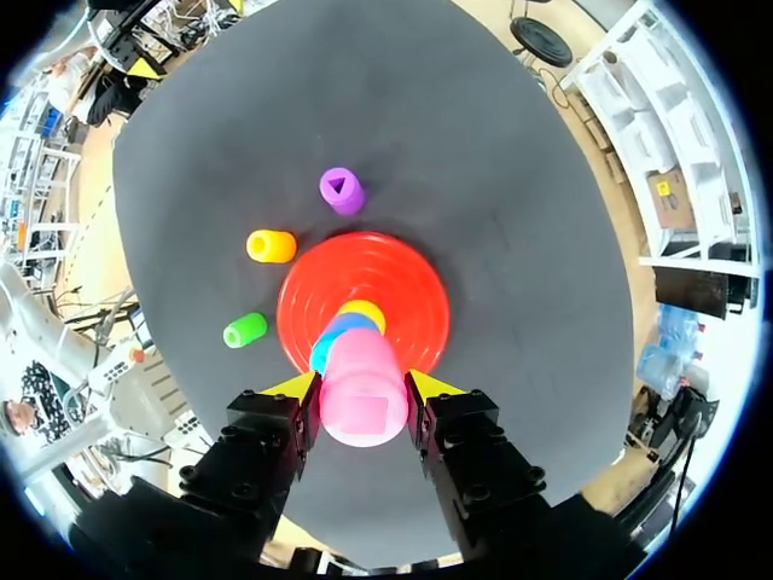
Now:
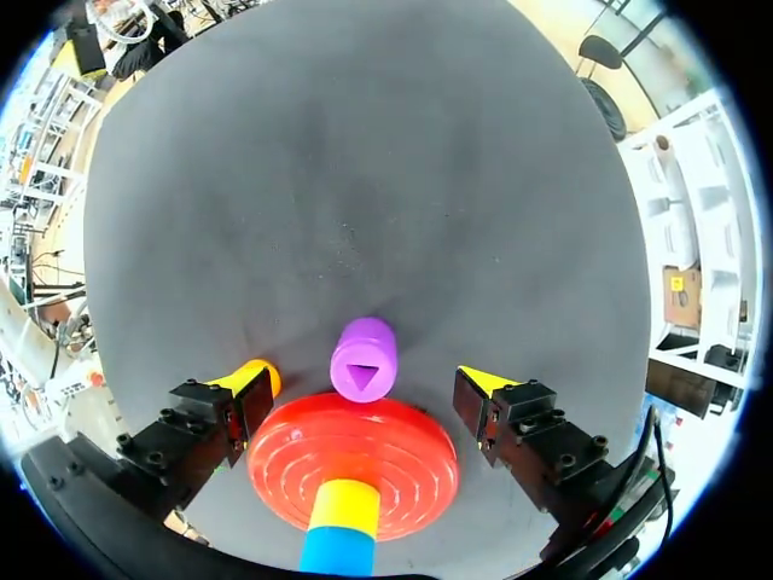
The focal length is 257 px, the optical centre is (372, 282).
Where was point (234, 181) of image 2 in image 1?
[248, 137]
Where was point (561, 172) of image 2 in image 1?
[453, 78]
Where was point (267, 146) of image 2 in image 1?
[265, 113]
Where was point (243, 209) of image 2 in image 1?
[257, 149]
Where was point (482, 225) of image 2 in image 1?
[401, 118]
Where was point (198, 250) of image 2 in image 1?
[230, 182]
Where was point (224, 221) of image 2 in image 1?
[246, 160]
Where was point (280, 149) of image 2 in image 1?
[274, 112]
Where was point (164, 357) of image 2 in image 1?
[207, 269]
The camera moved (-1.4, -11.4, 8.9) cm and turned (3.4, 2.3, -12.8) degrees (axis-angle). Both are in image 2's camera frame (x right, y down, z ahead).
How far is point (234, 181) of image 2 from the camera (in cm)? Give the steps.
Match in image 1: (248, 137)
Lens distortion: too large to triangulate
Depth by eye ~ 16.3 cm
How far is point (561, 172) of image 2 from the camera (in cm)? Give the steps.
Match in image 1: (453, 78)
Lens distortion: too large to triangulate
Depth by eye ~ 14.8 cm
